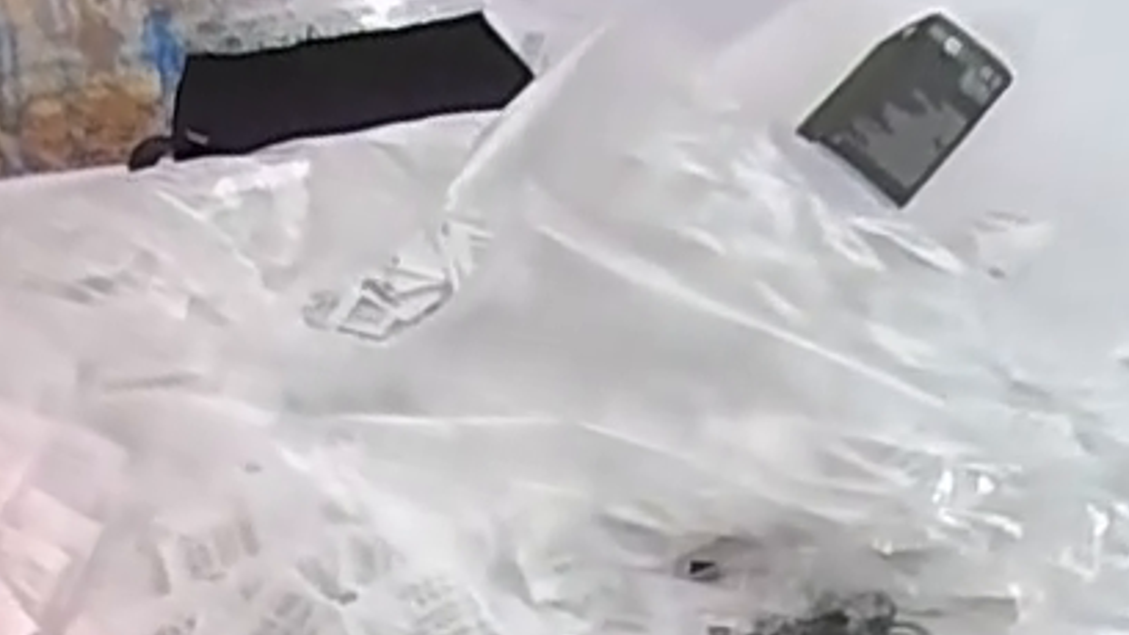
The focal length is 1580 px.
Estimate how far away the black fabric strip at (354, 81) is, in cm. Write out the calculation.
Edges: (139, 146), (527, 86)
Actual size ≈ 19.9 cm
Apparent size = √((527 − 139)² + (146 − 86)²) = 393 px
Depth = focal length × actual size / apparent size = 1580 × 19.9 / 393 = 80.0 cm
